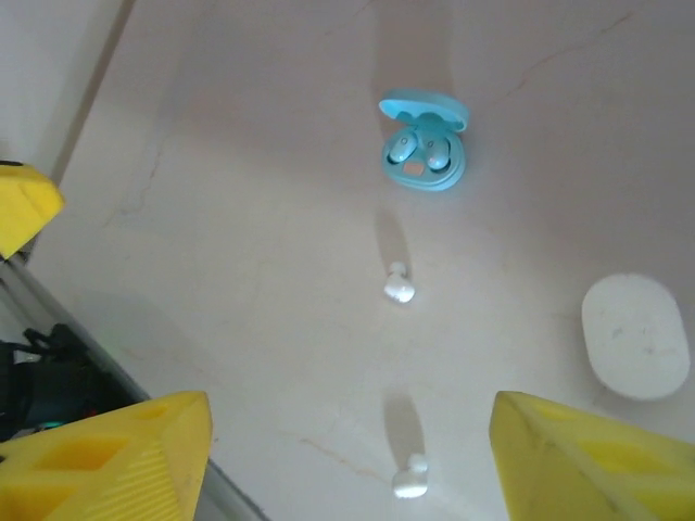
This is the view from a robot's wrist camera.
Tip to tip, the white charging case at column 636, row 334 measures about six centimetres.
